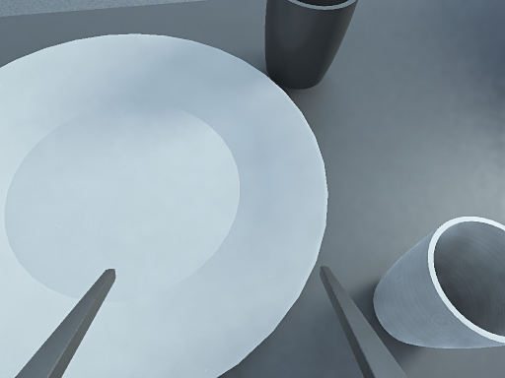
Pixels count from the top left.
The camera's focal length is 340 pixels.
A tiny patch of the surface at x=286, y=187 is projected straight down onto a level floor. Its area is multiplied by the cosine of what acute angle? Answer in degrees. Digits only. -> 22
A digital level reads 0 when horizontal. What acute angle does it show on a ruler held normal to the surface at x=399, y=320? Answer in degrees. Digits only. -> 5
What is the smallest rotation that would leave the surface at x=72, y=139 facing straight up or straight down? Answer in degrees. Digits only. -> 0
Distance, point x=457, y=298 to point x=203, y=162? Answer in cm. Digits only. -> 17.4
